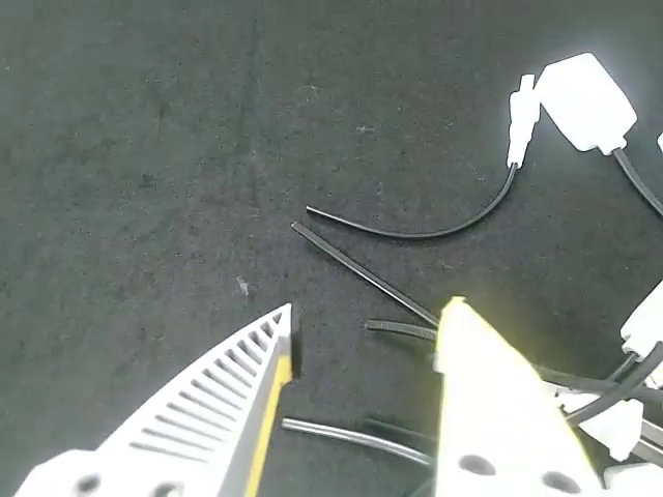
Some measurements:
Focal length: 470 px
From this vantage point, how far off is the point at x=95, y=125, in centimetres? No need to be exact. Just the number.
28
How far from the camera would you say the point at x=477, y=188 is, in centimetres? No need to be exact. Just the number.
24
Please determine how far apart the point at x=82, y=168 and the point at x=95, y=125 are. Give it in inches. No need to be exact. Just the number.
1
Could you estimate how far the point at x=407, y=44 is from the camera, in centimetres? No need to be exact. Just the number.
28
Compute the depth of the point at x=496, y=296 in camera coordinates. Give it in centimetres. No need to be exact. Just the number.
22
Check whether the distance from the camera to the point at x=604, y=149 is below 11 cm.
Nope.
